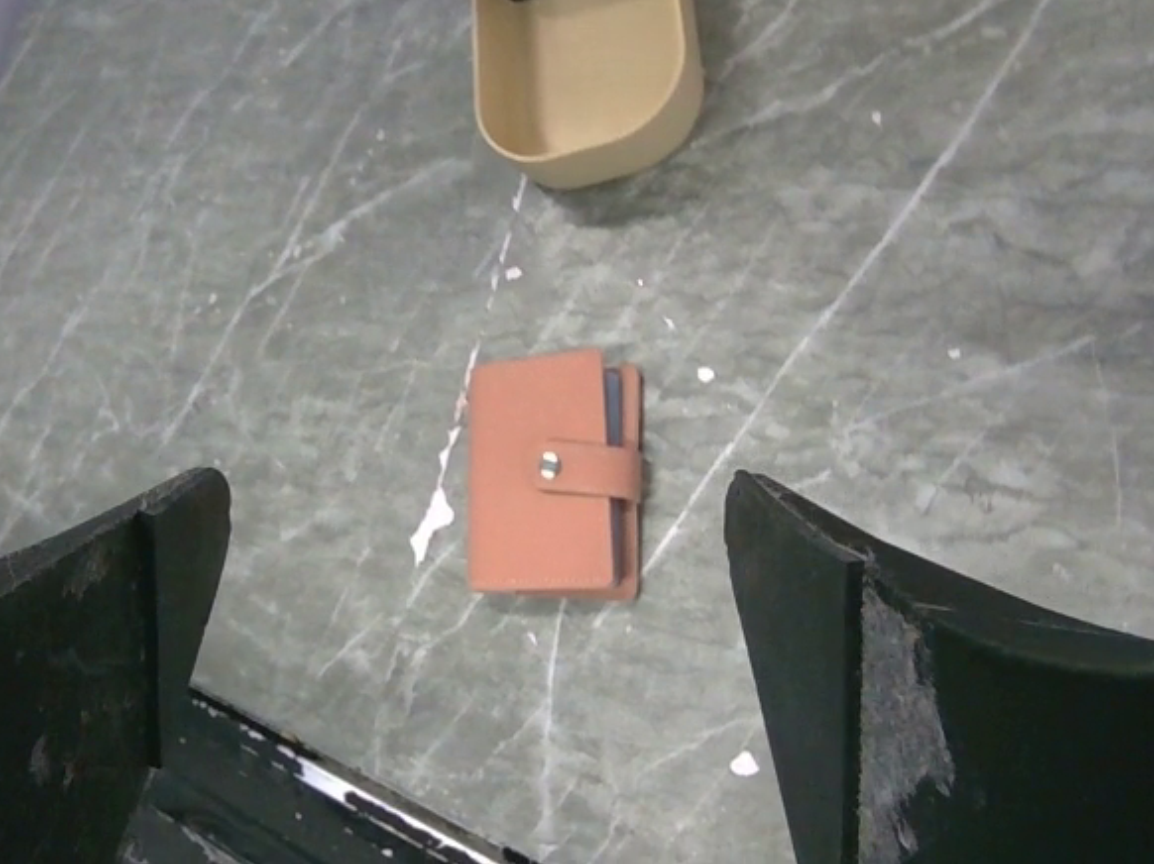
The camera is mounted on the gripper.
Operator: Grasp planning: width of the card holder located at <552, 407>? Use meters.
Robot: Roughly 0.080 m
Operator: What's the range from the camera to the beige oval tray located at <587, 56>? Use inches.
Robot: Roughly 17.0 in
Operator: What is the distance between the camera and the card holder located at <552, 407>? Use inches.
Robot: Roughly 15.3 in
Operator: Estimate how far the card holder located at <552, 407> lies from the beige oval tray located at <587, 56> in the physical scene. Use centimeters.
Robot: Roughly 18.2 cm
